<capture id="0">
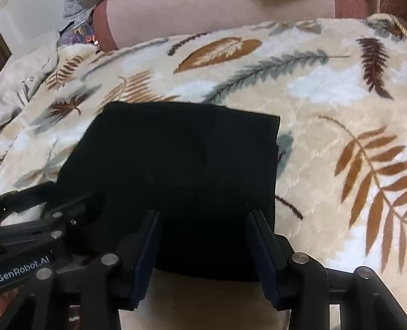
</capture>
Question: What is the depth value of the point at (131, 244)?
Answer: 89 millimetres from the camera.

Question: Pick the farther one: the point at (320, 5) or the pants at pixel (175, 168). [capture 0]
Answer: The point at (320, 5) is more distant.

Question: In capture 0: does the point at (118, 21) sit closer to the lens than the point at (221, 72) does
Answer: no

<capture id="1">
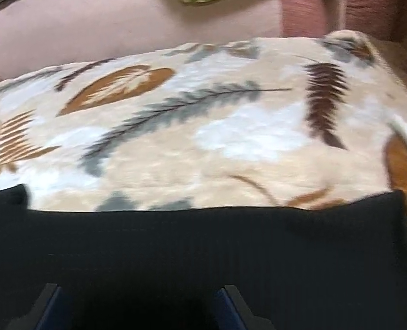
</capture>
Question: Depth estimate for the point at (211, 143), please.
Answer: 273 millimetres or so.

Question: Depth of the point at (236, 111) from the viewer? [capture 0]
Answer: I'd say 189 millimetres.

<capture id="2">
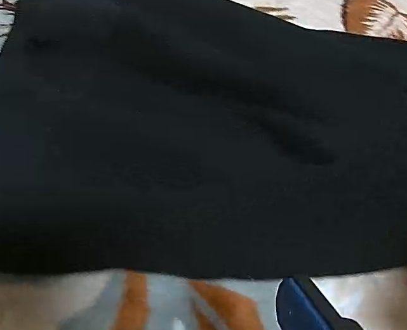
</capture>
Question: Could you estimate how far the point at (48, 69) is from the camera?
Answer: Close to 204 millimetres.

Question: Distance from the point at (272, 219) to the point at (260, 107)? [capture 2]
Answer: 76 millimetres or so.

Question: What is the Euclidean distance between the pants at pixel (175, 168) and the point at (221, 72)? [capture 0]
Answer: I get 220 millimetres.

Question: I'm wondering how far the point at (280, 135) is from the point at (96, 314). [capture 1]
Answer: Roughly 220 millimetres in a straight line.

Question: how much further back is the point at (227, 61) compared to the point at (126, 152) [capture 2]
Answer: 47 millimetres.

